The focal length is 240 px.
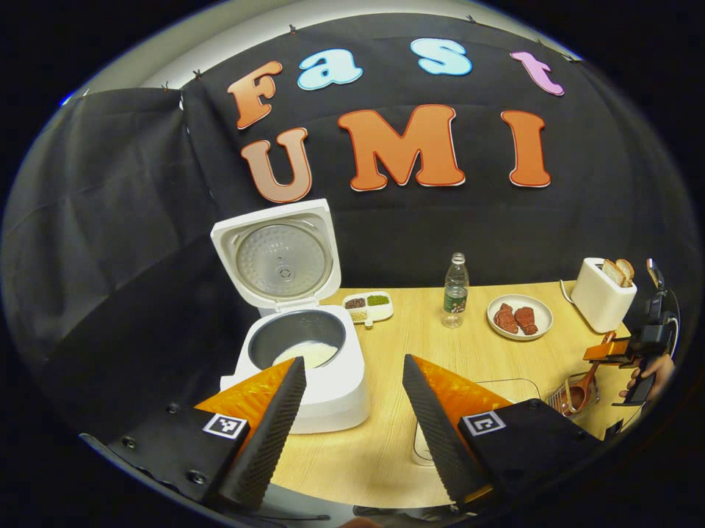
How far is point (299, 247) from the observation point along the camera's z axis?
17.75 inches

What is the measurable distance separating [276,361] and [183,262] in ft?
1.970

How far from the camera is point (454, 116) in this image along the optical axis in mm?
498

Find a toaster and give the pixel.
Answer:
[602,293]

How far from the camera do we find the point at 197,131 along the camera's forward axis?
0.768 m

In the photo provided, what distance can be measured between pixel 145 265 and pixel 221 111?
32.15 inches

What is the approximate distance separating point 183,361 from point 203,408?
92.1 cm

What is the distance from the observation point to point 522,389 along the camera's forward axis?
1.002ft

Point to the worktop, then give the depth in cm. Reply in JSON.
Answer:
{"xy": [406, 330], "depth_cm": 59.5}

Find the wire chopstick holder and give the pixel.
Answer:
(556, 398)

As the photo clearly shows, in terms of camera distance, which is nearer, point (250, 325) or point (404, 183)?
point (404, 183)

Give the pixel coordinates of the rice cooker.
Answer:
(313, 367)

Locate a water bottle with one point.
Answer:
(456, 290)

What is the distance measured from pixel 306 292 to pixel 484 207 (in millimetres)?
575

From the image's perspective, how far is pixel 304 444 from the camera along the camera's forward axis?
0.307 meters

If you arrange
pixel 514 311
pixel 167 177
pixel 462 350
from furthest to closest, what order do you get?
pixel 167 177
pixel 514 311
pixel 462 350

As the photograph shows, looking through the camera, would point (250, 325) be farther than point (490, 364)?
Yes

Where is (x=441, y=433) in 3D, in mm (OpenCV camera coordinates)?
(36, 76, 65)

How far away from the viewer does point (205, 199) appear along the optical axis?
89.0cm

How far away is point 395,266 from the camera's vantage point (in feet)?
2.690

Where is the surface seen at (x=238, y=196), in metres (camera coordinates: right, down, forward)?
(-0.515, -0.353, 0.938)

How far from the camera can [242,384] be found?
0.099 meters
